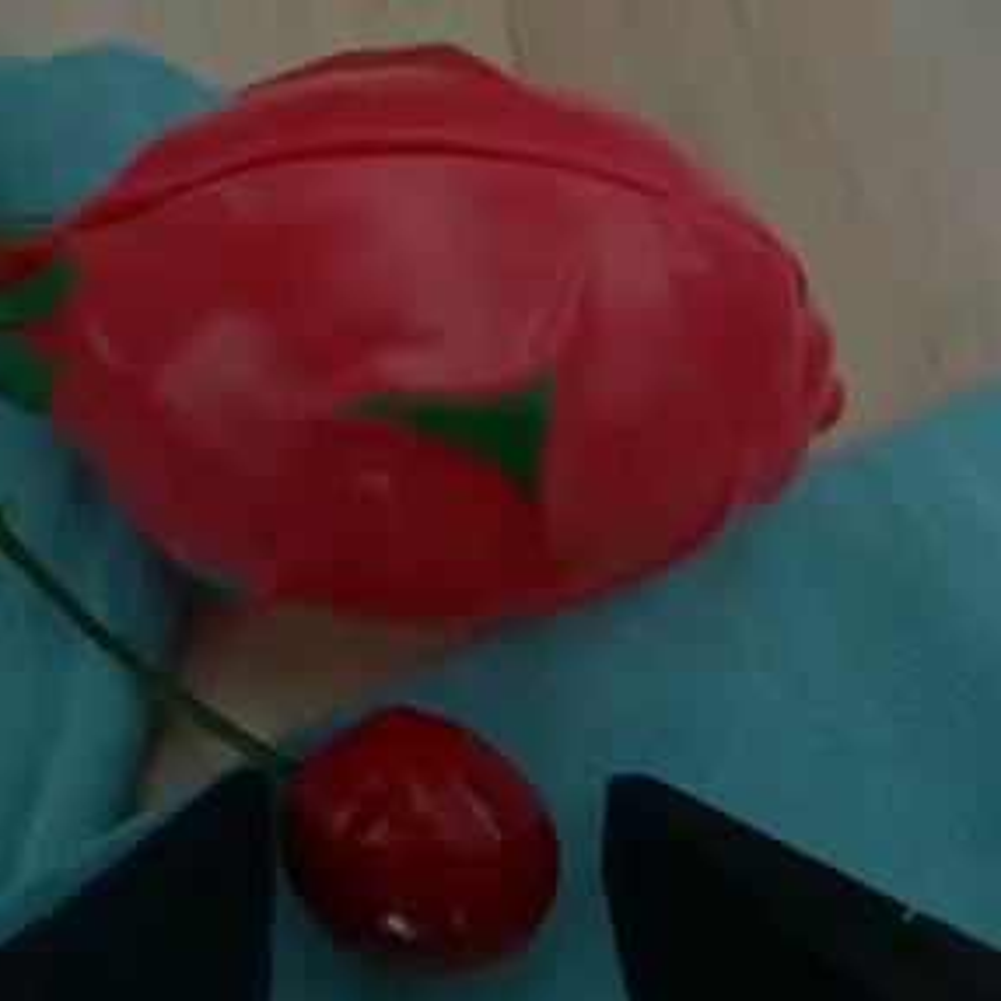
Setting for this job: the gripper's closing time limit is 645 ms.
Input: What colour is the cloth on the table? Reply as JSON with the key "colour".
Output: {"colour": "blue"}
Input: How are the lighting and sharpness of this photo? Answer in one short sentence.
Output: The photo is dim and somewhat blurry.
Input: Not the length, the width: how wide is the larger red fruit at (421, 334)?
Output: About 51 mm
Input: Give me the range from the camera to the larger red fruit at (421, 334).
Output: About 80 mm
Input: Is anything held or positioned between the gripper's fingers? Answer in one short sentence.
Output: A cherry is between the fingers, but there is a gap on its right side, so it does not look firmly gripped.
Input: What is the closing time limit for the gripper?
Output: 645 ms
Input: distance the larger red fruit at (421, 334) and the tiny red cherry at (421, 834)
Output: About 40 mm
